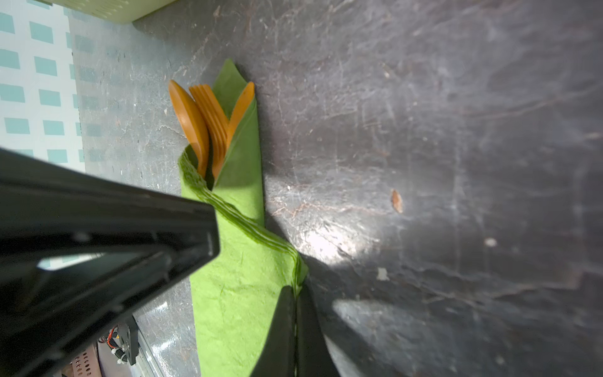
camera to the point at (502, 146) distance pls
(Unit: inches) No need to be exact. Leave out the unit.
2

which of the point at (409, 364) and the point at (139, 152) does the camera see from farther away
point at (139, 152)

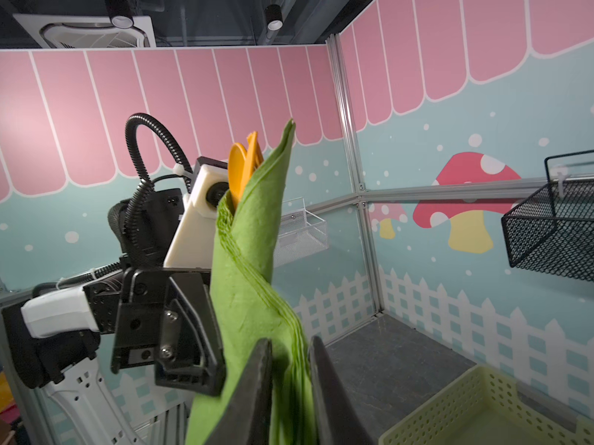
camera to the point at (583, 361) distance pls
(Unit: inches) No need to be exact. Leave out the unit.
20

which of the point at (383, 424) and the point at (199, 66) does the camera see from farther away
point at (199, 66)

